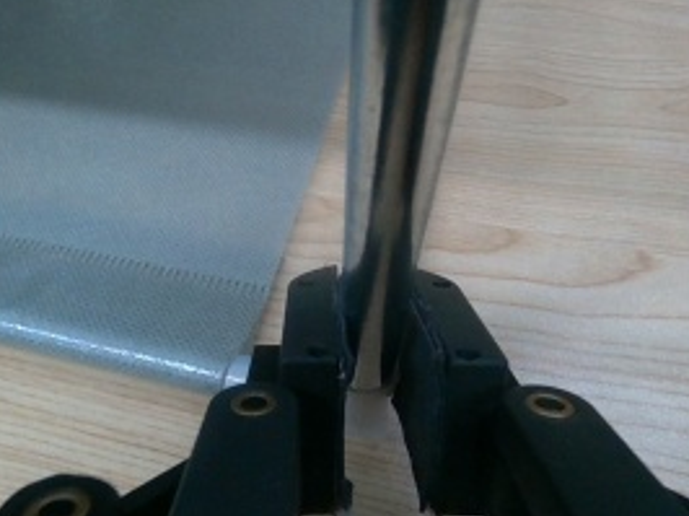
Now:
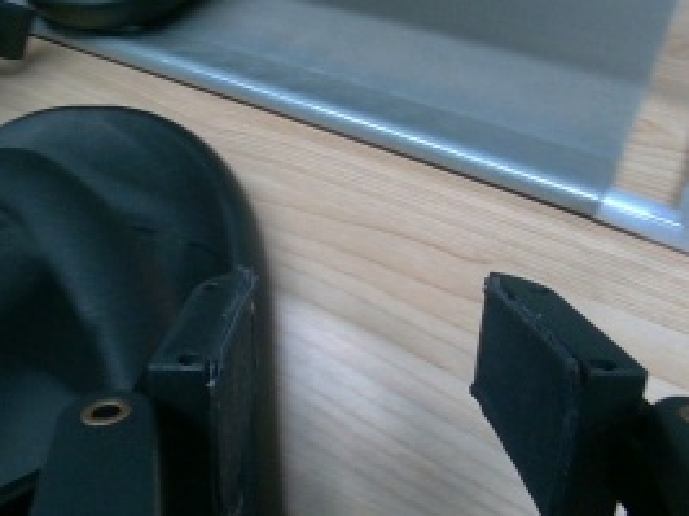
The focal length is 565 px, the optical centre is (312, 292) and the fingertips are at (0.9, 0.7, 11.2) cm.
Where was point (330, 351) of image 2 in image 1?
out of view
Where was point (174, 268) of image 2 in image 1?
out of view
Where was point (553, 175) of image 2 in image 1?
[161, 345]
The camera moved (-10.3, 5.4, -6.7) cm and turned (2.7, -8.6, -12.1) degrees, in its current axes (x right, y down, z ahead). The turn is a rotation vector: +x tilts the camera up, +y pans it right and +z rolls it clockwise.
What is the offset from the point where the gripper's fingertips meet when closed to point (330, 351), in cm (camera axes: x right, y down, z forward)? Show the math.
In image 1: out of view, so can't triangulate
Depth by eye ≈ 17.2 cm
Right of the camera = (x - centre x) * depth / focal length = (330 - 312) * 17.2 / 565 = 0.5 cm
Down from the camera = (y - centre y) * depth / focal length = (351 - 292) * 17.2 / 565 = 1.8 cm
Offset = (right, down, depth) - fingertips = (0.5, 1.8, 17.2) - (0.9, 0.7, 11.2) = (-0.4, 1.1, 6.0) cm
Between the fingers? no
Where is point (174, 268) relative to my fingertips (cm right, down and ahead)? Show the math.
In image 1: out of view, so can't triangulate
Depth by eye ≈ 16.9 cm
Right of the camera = (x - centre x) * depth / focal length = (174 - 312) * 16.9 / 565 = -4.1 cm
Down from the camera = (y - centre y) * depth / focal length = (268 - 292) * 16.9 / 565 = -0.7 cm
Offset = (right, down, depth) - fingertips = (-4.1, -0.7, 16.9) - (0.9, 0.7, 11.2) = (-5.0, -1.4, 5.7) cm
Between the fingers? no
